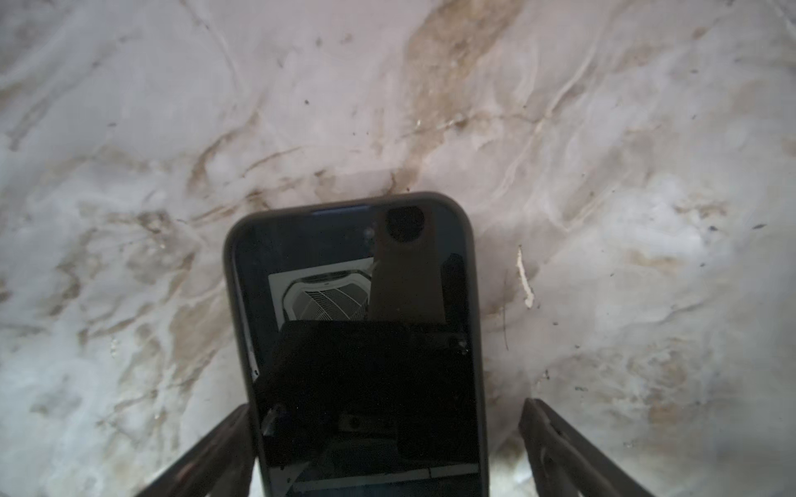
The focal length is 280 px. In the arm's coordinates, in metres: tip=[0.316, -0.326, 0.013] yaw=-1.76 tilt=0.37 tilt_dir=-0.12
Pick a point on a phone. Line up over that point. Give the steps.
Phone: pixel (352, 278)
Going straight down, the gripper lands at: (390, 423)
Error right in the picture ≈ -0.011 m
Error up in the picture ≈ 0.047 m
Picture right, in the arm's axes = (cos(yaw), sin(yaw)) = (cos(-1.76), sin(-1.76)) = (-0.188, -0.982)
Picture up, in the arm's axes = (-sin(yaw), cos(yaw)) = (0.982, -0.188)
Move = error right · picture right + error up · picture up = -0.011 · (-0.188, -0.982) + 0.047 · (0.982, -0.188) = (0.048, 0.002) m
Goal = tip + move = (0.316, -0.326) + (0.048, 0.002) = (0.364, -0.324) m
Distance to move = √(0.048² + 0.002²) = 0.048 m
Already lined up (within 0.02 m)? 0.048 ≥ 0.02, so no
